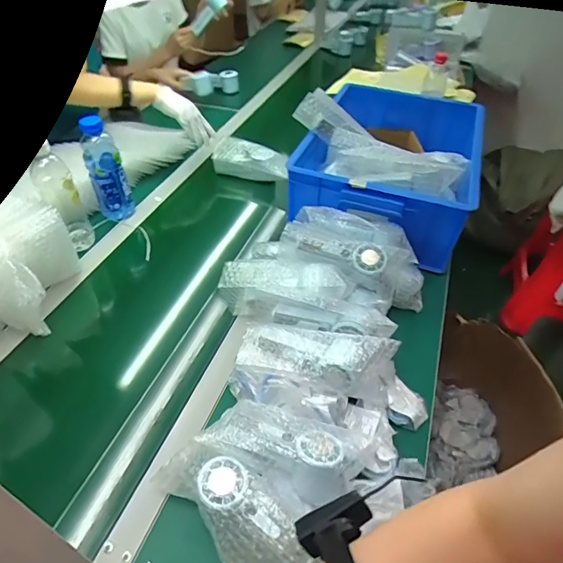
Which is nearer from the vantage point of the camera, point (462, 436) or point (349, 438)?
point (349, 438)

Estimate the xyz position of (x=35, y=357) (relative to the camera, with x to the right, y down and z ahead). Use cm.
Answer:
(-43.5, 13.4, 74.3)

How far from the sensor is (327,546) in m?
0.359

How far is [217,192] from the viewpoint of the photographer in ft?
3.598

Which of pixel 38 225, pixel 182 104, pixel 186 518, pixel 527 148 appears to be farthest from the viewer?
pixel 527 148

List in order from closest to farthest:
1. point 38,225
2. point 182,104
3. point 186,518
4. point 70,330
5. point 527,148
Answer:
point 186,518 < point 38,225 < point 70,330 < point 182,104 < point 527,148

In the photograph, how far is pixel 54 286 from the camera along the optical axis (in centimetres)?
75.3

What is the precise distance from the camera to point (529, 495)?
289 mm

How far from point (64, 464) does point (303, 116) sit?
0.857m

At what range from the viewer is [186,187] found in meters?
1.100

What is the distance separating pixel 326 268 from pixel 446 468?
88.6cm

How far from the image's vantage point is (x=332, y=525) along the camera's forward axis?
371 mm

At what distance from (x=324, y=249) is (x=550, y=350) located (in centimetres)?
131.5

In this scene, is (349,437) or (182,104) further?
(182,104)

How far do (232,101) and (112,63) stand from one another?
444 mm

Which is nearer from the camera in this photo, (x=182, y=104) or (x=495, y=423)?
(x=182, y=104)

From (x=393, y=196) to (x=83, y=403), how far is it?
0.779 meters

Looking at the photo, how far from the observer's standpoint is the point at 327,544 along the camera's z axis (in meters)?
0.360

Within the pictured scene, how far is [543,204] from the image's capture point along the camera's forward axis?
179.8cm

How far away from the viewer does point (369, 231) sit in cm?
73.2

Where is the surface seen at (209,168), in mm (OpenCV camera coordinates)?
(-180, -283, 1055)

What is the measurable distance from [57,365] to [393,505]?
61.6 centimetres

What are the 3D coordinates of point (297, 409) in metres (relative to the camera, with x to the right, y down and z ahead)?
(0.021, 0.163, 0.535)
